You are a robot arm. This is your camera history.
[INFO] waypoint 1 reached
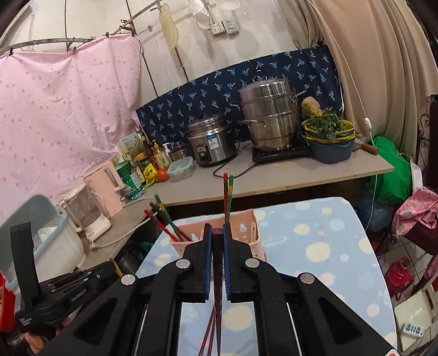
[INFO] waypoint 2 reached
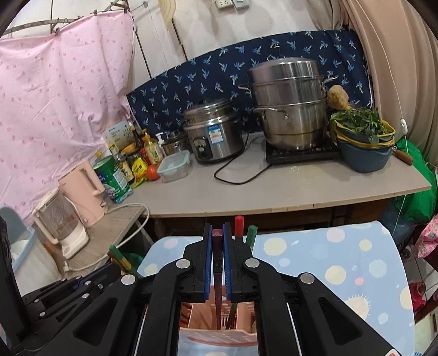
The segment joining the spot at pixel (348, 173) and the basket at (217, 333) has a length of 57.0 cm.
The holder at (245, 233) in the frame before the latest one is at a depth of 38.8 cm.
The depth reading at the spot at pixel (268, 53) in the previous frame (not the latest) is 94.7 cm.
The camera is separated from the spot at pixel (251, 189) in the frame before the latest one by 66.0 cm.
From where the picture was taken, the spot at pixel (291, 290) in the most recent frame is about 5.6 cm away.
